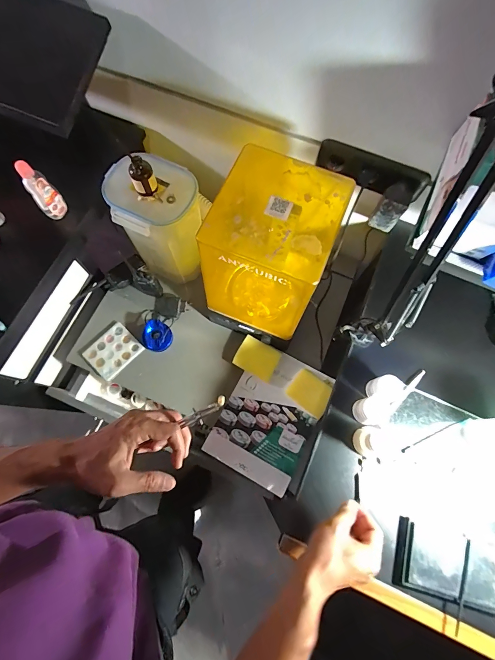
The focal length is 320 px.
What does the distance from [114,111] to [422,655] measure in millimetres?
1535

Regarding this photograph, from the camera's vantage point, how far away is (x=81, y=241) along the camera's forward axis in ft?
2.22

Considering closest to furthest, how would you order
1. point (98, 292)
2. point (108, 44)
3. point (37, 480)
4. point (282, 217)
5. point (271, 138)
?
1. point (37, 480)
2. point (282, 217)
3. point (108, 44)
4. point (271, 138)
5. point (98, 292)

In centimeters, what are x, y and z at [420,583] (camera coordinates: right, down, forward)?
(26.4, 38.7, 48.4)

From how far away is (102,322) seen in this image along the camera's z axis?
33.64 inches

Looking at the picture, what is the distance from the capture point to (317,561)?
0.39 metres

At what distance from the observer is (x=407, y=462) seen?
1.794 ft

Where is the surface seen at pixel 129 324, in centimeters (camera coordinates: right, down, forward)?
(-30.6, -1.4, 82.1)

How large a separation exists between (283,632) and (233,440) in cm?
39.7

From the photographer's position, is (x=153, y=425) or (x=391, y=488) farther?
(x=391, y=488)

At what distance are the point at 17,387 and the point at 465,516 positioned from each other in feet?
3.05

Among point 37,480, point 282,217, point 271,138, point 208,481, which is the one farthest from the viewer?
point 208,481

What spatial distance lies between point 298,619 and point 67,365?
0.78 meters

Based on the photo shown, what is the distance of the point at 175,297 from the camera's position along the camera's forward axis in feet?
2.71

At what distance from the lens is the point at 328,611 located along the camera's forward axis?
2.946ft

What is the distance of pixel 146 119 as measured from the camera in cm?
76.2

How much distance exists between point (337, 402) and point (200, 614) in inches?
42.69

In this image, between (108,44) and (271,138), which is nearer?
(108,44)

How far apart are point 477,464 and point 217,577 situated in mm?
1077

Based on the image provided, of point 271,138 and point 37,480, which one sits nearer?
point 37,480

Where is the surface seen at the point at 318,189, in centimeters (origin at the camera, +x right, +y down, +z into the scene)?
(11.7, -22.9, 51.7)

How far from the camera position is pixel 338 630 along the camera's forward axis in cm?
86.8

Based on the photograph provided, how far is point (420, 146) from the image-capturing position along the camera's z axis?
23.34 inches
